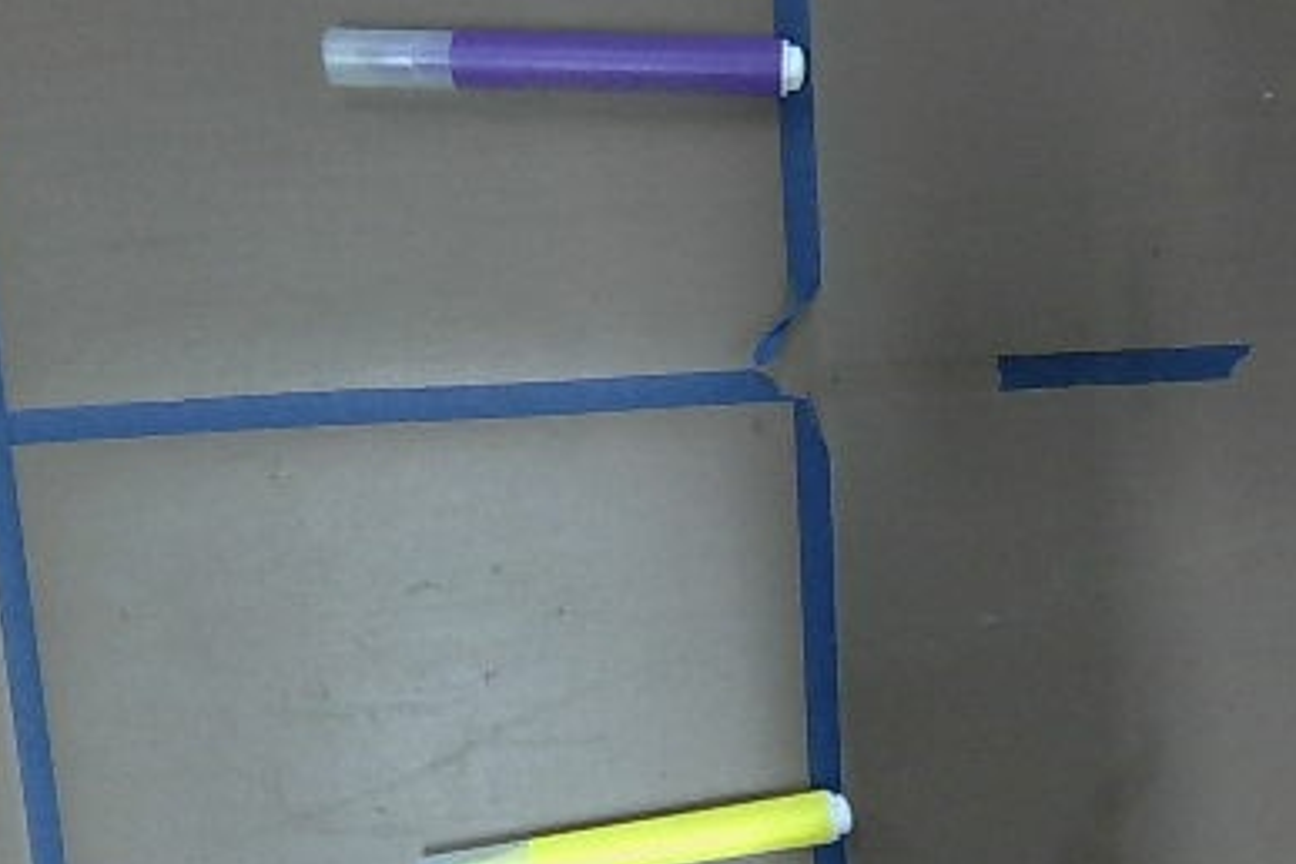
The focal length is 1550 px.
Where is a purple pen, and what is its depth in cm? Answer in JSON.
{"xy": [383, 58], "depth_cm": 43.2}
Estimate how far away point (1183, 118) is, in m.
0.445
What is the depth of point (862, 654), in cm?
46.8
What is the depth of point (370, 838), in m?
0.473
